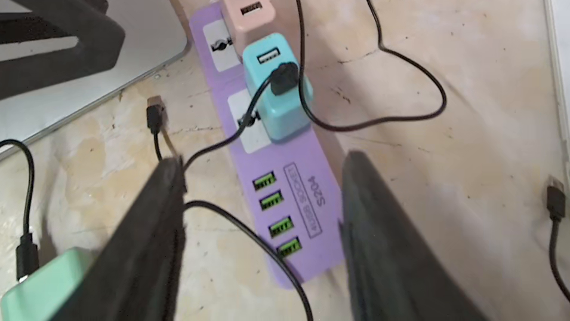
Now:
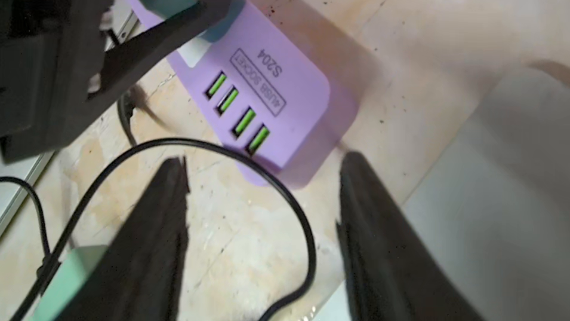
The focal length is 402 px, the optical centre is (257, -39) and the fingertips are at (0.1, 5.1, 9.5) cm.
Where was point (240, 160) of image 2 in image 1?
[270, 255]
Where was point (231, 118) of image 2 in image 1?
[271, 217]
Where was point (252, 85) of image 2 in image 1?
[297, 201]
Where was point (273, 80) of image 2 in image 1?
[316, 207]
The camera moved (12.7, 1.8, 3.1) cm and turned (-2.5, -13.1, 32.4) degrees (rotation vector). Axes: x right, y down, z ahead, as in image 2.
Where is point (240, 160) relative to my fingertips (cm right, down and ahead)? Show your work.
Match in image 1: (270, 255)
Lens distortion: small
Without the rotation = (270, 255) rotated by (2.5, 13.1, -32.4) degrees = (520, 171)
Disparity in x = 520 - 240 = 280 px
Pixels from centre = 520 - 257 = 263 px
Depth = (focal length × move right - pixels from centre × move ahead) / disparity = (402 × 12.7 - 263 × 3.1) / 280 = (5105.4 - 815.3) / 280 = 4290.1 / 280 = 15.3 cm
Right of the camera ≈ -0.7 cm
Down from the camera ≈ 7.1 cm
From the fingertips = (right, down, depth) - fingertips = (-0.7, 7.1, 15.3) - (0.1, 5.1, 9.5) = (-0.8, 2.0, 5.8) cm
Would the fingertips close on that exact spot? no
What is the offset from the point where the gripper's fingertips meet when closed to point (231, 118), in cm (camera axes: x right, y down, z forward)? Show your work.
Match in image 1: (271, 217)
Lens distortion: small
Without the rotation = (271, 217) rotated by (2.5, 13.1, -32.4) degrees = (499, 136)
Disparity in x = 499 - 231 = 268 px
Pixels from centre = 499 - 257 = 242 px
Depth = (focal length × move right - pixels from centre × move ahead) / disparity = (402 × 12.7 - 242 × 3.1) / 268 = (5105.4 - 750.2) / 268 = 4355.2 / 268 = 16.3 cm
Right of the camera ≈ -1.1 cm
Down from the camera ≈ 5.9 cm
From the fingertips = (right, down, depth) - fingertips = (-1.1, 5.9, 16.3) - (0.1, 5.1, 9.5) = (-1.2, 0.8, 6.8) cm
Would the fingertips close on that exact spot? no
